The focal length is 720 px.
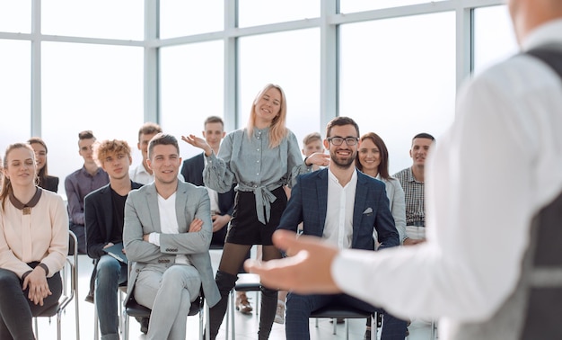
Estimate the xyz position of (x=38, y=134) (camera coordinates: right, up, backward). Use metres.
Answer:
(-2.55, 0.37, -7.57)

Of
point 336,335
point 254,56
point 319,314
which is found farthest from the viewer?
point 254,56

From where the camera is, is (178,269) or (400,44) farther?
(400,44)

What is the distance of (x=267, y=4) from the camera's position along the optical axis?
23.4ft

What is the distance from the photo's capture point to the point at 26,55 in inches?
297

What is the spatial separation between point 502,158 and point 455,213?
0.07 metres

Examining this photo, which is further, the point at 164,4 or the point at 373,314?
the point at 164,4

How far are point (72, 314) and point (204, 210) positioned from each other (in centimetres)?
212

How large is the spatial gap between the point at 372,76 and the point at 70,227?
9.60ft

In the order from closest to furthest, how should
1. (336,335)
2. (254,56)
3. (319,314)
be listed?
(319,314)
(336,335)
(254,56)

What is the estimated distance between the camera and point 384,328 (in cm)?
353

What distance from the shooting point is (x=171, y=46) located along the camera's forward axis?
26.3ft

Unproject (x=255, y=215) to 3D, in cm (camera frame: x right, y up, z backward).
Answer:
(-15, -26, -414)

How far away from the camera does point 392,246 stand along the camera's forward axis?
11.9 ft

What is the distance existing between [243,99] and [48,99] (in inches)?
82.9

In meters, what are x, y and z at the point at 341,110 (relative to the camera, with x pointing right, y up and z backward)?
(0.56, 0.56, -6.70)

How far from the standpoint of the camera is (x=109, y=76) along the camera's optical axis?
802 centimetres

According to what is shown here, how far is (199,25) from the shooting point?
7680 millimetres

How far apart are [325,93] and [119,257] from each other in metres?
3.20

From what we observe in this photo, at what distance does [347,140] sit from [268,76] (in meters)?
3.61

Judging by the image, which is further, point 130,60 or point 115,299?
point 130,60

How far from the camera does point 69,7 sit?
7711mm

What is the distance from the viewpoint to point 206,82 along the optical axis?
7754 mm
